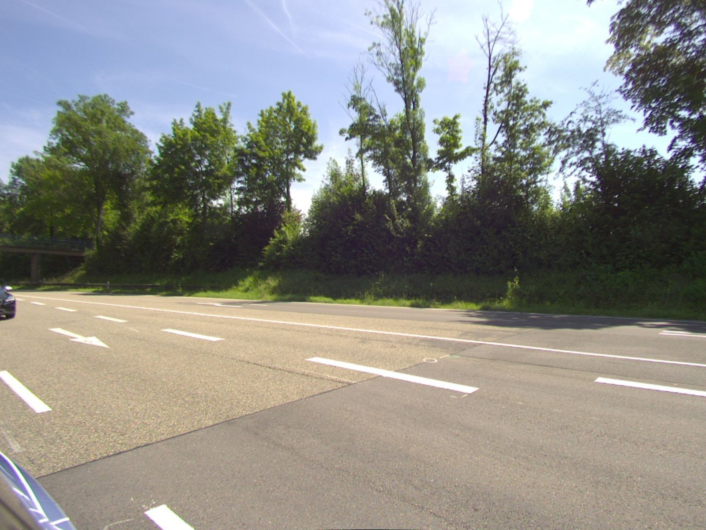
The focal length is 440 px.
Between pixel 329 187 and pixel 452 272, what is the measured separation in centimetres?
1197

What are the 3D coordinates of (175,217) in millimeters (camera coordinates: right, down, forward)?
(-16617, -4298, 42253)

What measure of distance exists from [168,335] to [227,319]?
2993 millimetres

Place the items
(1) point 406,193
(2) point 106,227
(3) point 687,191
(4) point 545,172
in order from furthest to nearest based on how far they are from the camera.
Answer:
(2) point 106,227 → (1) point 406,193 → (4) point 545,172 → (3) point 687,191

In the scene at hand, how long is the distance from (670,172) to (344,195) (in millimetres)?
17359

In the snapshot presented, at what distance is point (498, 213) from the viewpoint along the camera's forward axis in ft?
66.6

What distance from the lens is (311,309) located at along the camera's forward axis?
17.4 meters

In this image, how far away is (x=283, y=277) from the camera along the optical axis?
1181 inches

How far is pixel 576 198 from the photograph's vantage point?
65.5ft

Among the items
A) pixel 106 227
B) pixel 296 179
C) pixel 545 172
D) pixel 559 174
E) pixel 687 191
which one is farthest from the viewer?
pixel 106 227

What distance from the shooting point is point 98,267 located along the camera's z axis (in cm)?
5310

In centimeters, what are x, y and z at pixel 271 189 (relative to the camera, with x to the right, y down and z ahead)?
(-623, -564, 3403)

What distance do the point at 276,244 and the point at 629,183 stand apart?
24.3 meters

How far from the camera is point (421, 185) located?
980 inches

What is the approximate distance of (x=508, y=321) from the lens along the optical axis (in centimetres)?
1171

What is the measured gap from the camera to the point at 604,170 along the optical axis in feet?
57.8

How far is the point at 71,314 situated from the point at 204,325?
799 centimetres

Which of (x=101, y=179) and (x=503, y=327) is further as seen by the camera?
(x=101, y=179)

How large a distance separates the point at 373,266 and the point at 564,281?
34.6 ft

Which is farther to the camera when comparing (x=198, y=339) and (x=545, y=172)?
(x=545, y=172)

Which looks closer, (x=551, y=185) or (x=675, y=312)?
(x=675, y=312)

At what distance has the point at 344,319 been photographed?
1309 centimetres

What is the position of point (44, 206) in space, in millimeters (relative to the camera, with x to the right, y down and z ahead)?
(-38062, -6997, 56304)
